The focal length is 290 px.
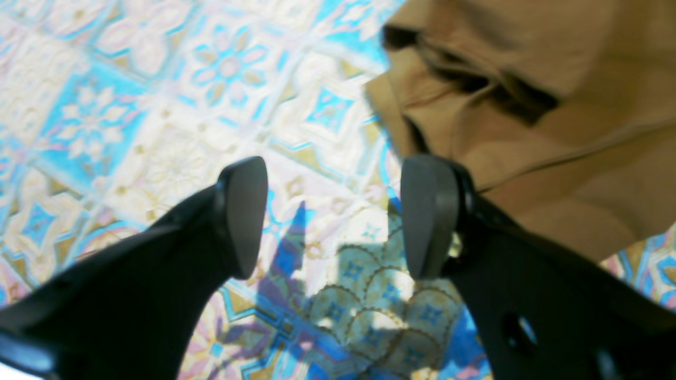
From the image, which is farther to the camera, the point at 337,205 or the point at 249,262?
the point at 337,205

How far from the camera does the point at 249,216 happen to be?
0.092 m

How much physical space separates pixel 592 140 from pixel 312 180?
18.0cm

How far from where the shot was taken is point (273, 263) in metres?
0.198

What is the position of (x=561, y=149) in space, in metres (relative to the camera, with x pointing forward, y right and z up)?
(0.178, 0.136, 0.027)

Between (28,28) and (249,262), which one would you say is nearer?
(249,262)

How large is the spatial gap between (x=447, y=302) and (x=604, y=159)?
131mm

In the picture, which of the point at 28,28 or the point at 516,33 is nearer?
the point at 516,33

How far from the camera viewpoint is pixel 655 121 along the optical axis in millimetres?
170

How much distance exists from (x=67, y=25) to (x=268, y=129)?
0.226 meters

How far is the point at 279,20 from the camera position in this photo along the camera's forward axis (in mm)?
225

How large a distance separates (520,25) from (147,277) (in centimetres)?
22.6

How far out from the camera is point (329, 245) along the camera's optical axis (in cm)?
19.5

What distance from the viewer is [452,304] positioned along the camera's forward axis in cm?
18.0

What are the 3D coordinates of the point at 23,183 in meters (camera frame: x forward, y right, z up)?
(0.235, -0.269, 0.007)

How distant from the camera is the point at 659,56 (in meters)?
0.172

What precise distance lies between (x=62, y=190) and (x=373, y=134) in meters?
0.253

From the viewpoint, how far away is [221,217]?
7.6cm

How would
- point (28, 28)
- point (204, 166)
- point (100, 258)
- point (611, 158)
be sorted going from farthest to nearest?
point (28, 28)
point (204, 166)
point (611, 158)
point (100, 258)

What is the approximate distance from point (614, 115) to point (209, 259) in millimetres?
238

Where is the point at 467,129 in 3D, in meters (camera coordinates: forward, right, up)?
(0.187, 0.081, 0.042)

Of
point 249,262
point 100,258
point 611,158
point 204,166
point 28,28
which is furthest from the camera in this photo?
point 28,28

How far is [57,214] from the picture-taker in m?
0.226
